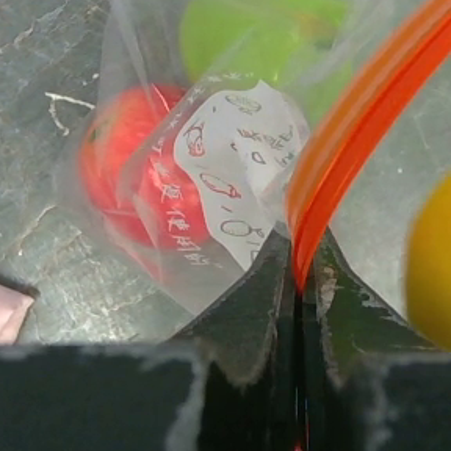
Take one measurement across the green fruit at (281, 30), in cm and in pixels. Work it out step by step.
Real size ≈ 8.5 cm
Edges: (190, 2), (333, 46)
Size in pixels = sqrt((333 - 190)^2 + (46 - 2)^2) = 150 px
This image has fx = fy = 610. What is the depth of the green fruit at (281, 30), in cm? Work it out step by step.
Depth = focal length * real size / size in pixels = 610 * 8.5 / 150 = 34.6 cm
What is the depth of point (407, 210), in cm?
37.1
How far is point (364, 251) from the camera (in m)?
0.365
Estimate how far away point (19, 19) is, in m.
0.329
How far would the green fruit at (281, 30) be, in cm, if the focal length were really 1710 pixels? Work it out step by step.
Depth = focal length * real size / size in pixels = 1710 * 8.5 / 150 = 96.9 cm
